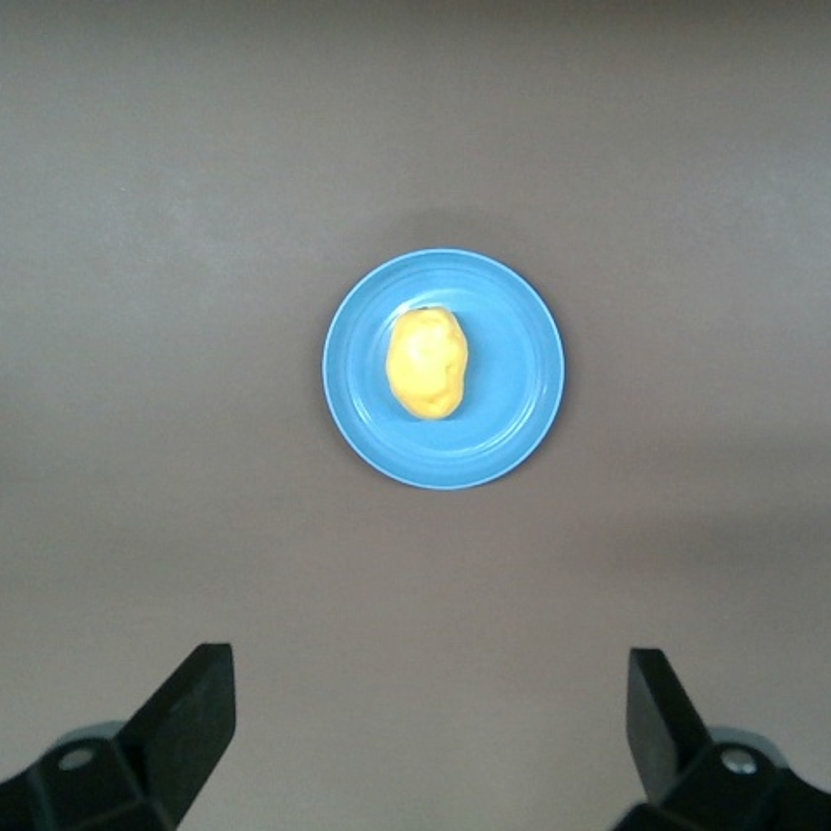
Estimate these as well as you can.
offset from gripper axis to the plate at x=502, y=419 (cm; count right and up as positive) ... (+3.3, +1.0)
forward reach from fingertips to the plate (cm) ... 41.7
